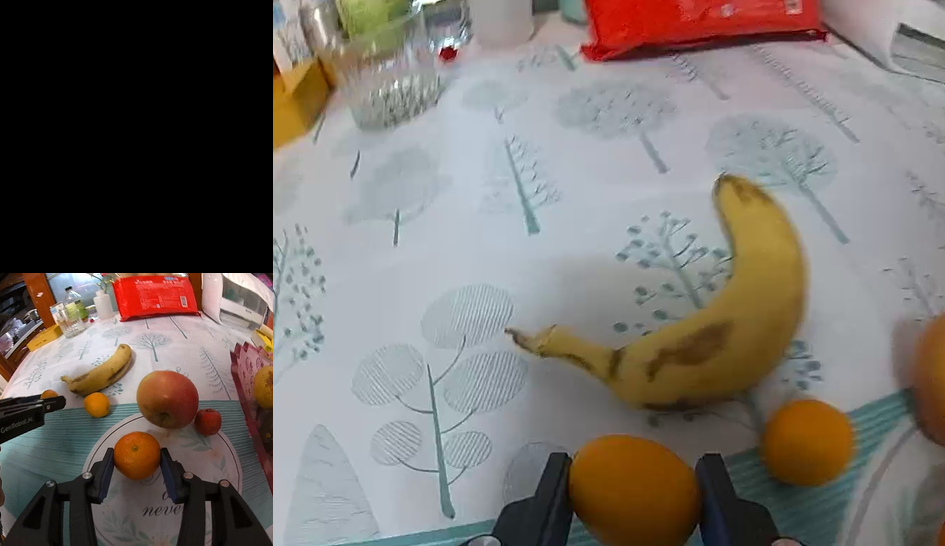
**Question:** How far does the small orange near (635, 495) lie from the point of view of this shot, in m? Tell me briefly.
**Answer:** 0.091 m or so.

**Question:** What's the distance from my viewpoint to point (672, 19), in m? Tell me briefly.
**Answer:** It's roughly 0.328 m from the lens.

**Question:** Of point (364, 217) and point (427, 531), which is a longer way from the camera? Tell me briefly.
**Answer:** It would be point (364, 217).

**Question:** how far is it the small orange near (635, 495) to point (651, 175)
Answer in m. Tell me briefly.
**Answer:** 0.195 m

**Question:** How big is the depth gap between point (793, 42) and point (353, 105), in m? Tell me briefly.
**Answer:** Roughly 0.128 m.

